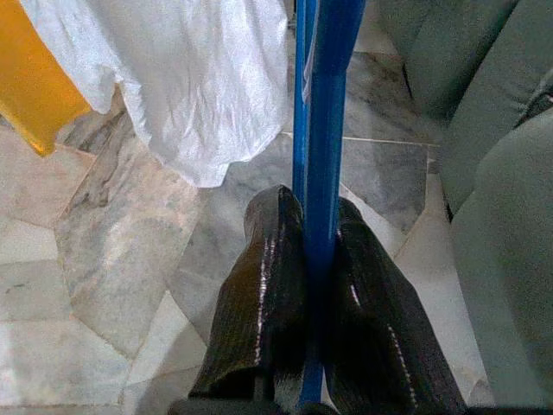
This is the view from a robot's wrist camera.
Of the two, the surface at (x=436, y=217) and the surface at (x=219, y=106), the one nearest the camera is the surface at (x=219, y=106).
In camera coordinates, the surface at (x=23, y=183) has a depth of 86 cm.
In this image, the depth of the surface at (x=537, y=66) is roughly 47 cm.
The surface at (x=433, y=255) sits 79 cm from the camera.
